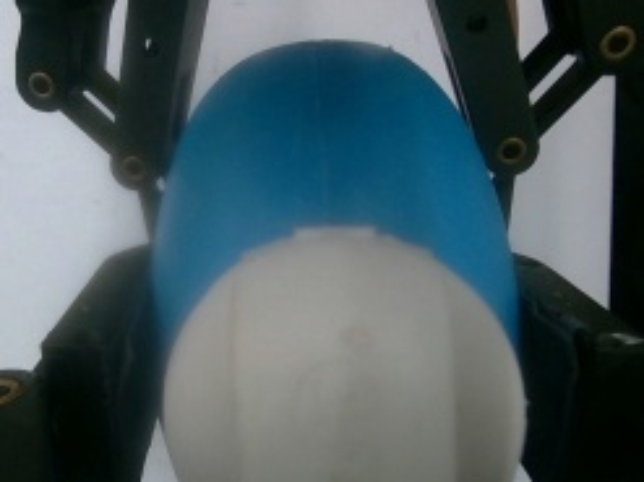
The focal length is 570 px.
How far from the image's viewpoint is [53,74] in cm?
9.6

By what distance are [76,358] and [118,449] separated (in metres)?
0.014

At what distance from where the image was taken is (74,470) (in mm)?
68

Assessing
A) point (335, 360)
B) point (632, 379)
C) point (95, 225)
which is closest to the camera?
point (335, 360)

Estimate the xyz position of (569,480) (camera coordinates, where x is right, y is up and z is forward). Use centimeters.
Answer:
(3.3, -3.2, 7.9)

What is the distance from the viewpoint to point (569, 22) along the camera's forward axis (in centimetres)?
9.8

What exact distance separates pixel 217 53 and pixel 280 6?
48 mm

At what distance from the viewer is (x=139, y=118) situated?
0.104 metres

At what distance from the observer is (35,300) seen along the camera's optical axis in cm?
35.1

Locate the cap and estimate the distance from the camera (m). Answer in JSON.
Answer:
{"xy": [345, 394], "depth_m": 0.051}

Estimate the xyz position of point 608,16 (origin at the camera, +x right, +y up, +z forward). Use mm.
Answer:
(44, 35, 94)

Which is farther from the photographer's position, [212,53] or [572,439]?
[212,53]

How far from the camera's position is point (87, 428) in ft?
0.220

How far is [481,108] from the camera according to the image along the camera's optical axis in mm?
100

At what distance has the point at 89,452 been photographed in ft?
0.222

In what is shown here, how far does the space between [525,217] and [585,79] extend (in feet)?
0.830

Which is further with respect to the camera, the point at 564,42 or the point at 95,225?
the point at 95,225

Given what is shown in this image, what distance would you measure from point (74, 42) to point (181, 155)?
1.36 inches
